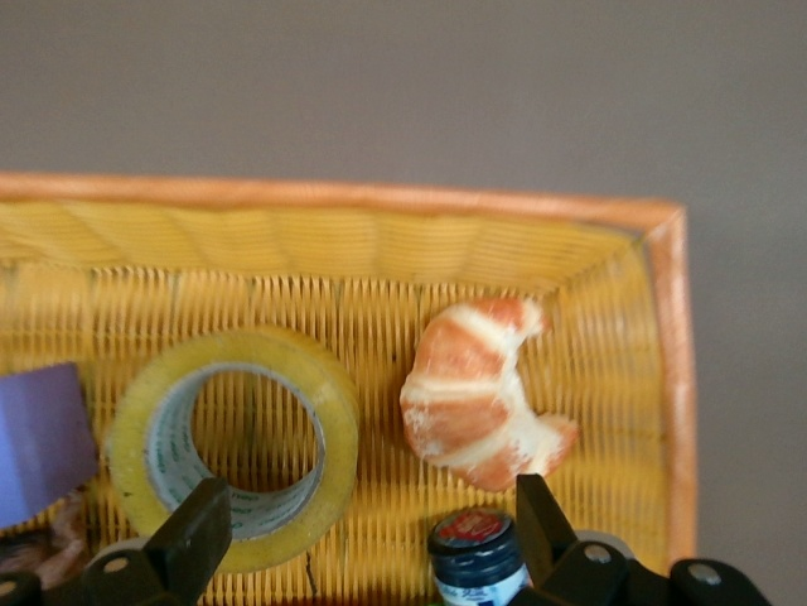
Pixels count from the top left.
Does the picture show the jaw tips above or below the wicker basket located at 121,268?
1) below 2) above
1)
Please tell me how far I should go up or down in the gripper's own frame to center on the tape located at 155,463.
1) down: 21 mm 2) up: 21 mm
1)
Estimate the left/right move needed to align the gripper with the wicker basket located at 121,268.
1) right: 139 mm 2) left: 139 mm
2)
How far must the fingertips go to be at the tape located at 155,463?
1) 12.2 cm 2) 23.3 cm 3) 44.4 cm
1)
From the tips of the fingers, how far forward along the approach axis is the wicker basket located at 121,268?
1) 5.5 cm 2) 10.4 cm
2)
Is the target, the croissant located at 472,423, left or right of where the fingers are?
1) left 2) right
2)
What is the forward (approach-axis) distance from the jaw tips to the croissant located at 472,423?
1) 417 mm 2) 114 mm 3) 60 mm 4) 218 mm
3)
